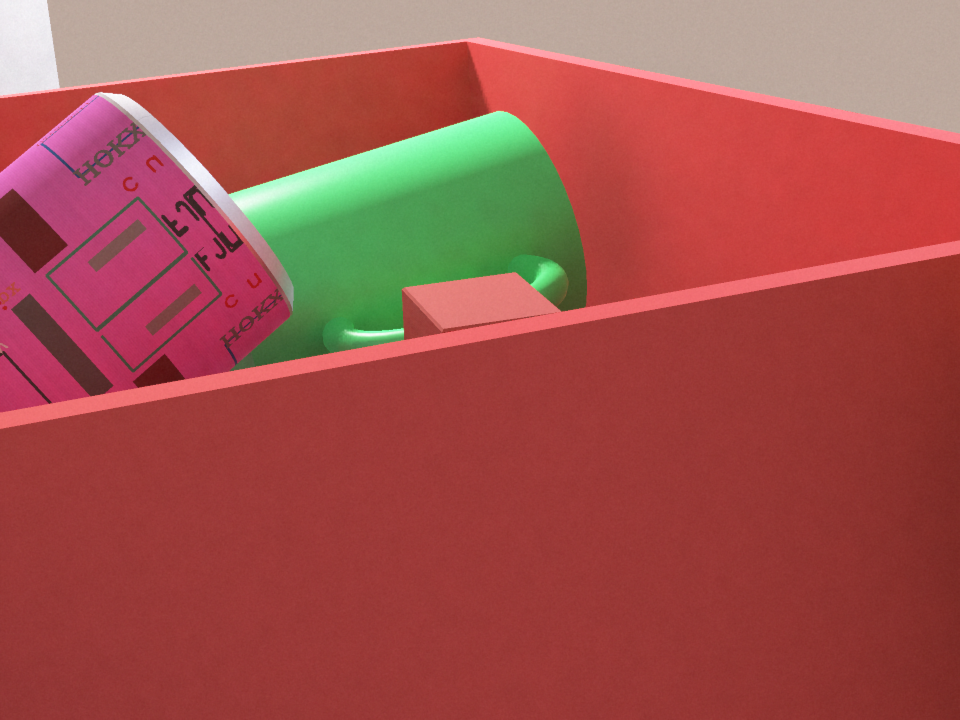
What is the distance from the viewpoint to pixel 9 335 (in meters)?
0.399

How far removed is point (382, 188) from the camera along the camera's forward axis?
52.0 cm

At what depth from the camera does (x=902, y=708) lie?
31.4 centimetres

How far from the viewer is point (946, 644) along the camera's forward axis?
31.5 cm

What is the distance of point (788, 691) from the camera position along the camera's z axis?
304 mm

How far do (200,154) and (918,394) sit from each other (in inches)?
15.52

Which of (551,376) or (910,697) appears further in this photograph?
(910,697)

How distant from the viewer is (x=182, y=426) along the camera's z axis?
253 mm

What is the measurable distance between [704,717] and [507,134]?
275 mm

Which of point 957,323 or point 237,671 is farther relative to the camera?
point 957,323

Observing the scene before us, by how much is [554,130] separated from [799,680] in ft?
1.081

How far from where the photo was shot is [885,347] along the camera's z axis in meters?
0.294

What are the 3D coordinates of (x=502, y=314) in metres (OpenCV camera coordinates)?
(0.006, -0.011, 0.432)

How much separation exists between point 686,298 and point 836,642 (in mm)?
70

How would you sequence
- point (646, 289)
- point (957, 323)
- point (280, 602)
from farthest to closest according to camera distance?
point (646, 289)
point (957, 323)
point (280, 602)

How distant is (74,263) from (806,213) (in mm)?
187

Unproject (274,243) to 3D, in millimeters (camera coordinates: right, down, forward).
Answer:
(-59, -34, 505)

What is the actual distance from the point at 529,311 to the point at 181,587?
189mm

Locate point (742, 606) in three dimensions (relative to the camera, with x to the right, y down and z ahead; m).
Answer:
(0.044, 0.042, 0.296)

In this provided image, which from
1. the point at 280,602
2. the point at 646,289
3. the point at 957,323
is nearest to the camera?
the point at 280,602

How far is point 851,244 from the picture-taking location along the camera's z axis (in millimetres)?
439

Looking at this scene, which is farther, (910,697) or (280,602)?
(910,697)

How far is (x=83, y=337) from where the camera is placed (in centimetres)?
40.4
